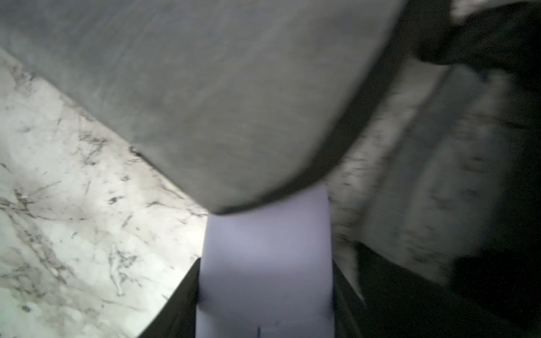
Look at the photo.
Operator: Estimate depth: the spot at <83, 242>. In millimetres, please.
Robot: approx. 128 millimetres
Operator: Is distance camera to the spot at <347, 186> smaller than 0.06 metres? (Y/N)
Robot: N
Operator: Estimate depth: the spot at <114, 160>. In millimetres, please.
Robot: approx. 128 millimetres
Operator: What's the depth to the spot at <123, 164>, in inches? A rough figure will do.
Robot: approx. 5 inches
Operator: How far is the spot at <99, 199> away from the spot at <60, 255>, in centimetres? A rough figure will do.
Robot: approx. 5 centimetres
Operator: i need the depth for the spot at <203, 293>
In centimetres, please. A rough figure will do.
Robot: approx. 7 centimetres
